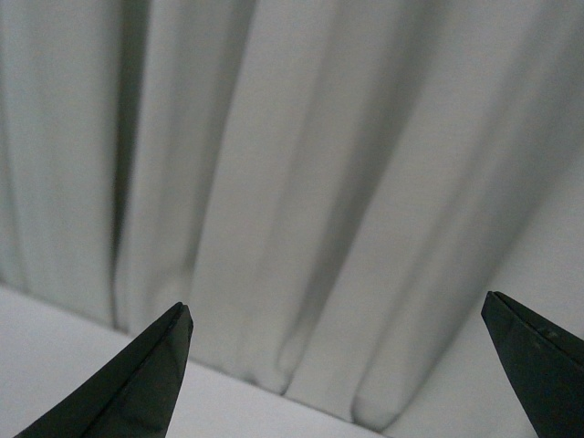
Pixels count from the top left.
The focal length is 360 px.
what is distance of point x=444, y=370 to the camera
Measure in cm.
about 34.9 centimeters

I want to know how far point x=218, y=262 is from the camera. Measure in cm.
about 36.3 centimeters

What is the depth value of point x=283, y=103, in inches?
about 11.1 inches

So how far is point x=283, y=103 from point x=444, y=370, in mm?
about 289 millimeters

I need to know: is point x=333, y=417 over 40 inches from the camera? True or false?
false

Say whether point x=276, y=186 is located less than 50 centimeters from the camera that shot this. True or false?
true

